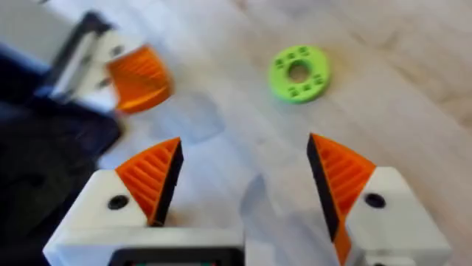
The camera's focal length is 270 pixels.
To grasp the bright green disc, what opening width is needed?
A: 189 mm
B: 88 mm

B

